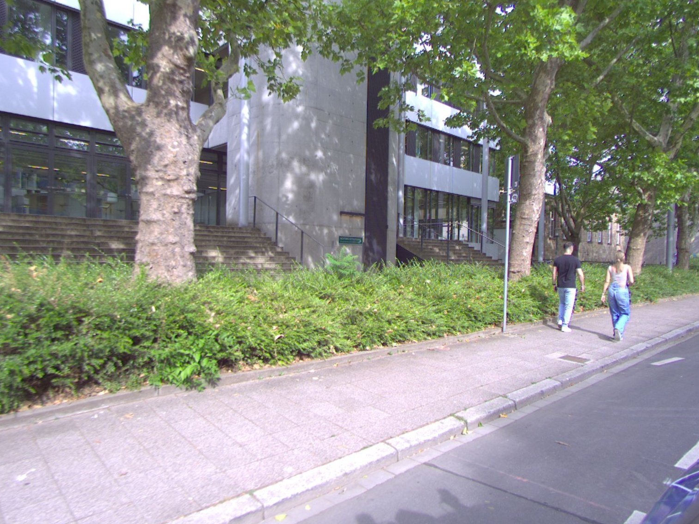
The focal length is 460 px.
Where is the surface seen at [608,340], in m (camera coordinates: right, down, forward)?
(4.66, 1.36, 8.61)

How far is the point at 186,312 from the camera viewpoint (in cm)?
440

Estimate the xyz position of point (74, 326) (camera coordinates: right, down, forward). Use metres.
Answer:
(-2.36, 0.54, 3.78)

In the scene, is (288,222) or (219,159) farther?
(219,159)

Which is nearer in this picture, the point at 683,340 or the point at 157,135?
the point at 157,135

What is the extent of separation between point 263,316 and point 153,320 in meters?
1.60

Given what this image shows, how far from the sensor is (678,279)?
64.5ft

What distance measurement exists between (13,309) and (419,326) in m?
5.46

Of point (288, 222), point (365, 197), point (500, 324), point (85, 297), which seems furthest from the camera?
point (365, 197)

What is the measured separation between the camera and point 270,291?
6.14m

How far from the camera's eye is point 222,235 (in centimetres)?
1360

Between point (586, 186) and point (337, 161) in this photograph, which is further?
point (586, 186)

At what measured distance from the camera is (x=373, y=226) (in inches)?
715

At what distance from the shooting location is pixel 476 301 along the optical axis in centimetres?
878

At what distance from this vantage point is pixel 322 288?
7.23 meters

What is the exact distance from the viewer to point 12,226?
987 centimetres

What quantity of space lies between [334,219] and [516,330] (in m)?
9.07

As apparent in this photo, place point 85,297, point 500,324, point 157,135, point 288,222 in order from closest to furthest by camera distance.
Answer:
point 85,297
point 157,135
point 500,324
point 288,222

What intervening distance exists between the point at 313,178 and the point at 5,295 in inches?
510

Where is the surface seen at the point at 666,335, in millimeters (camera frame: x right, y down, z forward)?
(6193, 1378, 9424)

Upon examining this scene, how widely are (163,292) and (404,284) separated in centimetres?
511

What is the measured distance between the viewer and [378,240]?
60.6ft

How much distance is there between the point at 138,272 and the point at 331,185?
1205cm
